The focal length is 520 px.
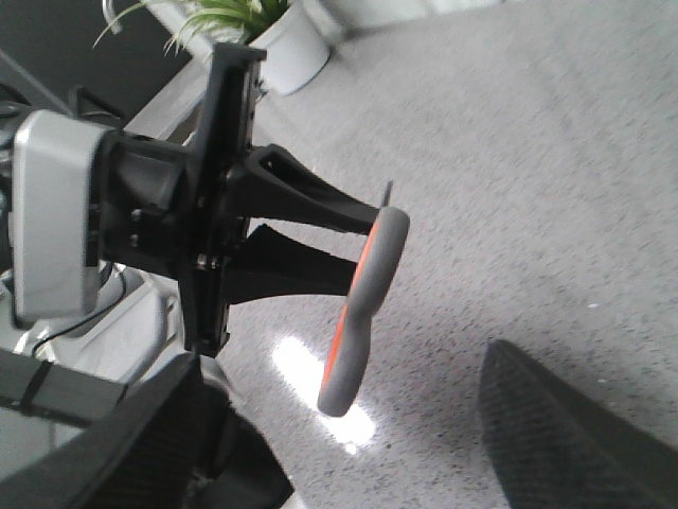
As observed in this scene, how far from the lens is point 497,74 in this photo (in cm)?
60.3

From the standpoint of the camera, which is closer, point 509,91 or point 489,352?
point 489,352

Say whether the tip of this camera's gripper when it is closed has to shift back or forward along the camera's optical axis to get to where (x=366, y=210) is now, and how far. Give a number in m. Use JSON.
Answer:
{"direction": "forward", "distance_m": 0.117}

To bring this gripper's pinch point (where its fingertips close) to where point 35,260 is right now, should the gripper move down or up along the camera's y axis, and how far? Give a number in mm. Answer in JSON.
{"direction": "up", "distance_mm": 26}

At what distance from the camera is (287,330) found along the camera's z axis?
1.766 feet

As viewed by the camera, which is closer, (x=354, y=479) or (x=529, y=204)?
(x=354, y=479)

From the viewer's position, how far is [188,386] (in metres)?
0.10

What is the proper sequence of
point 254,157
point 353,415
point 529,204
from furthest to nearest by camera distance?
point 529,204 > point 353,415 > point 254,157

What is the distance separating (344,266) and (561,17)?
50.2cm

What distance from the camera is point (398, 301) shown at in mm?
460

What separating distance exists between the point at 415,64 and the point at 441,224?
14.40 inches

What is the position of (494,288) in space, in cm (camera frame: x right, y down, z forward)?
(11.8, 3.5, 40.5)

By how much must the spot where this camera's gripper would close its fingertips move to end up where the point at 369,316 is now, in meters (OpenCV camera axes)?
(0.008, -0.006, 0.063)

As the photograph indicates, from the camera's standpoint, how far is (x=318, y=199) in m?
0.23

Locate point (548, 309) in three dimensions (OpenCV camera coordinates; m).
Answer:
(0.143, 0.046, 0.365)

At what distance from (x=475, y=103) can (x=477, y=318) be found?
294 millimetres

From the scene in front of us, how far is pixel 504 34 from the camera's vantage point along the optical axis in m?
0.65

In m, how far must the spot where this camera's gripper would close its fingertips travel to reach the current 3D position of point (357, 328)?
0.06

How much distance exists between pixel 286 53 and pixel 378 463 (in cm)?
82.3

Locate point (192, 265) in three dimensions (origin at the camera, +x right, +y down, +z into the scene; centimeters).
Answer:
(-6.8, 1.0, 23.5)

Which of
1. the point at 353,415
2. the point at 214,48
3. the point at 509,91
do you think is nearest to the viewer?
the point at 214,48

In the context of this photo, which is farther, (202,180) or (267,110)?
(267,110)

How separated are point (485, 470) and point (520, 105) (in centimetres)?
36.7

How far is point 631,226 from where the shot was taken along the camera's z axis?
1.204ft

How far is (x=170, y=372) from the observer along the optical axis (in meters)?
0.10

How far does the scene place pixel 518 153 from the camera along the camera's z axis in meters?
0.49
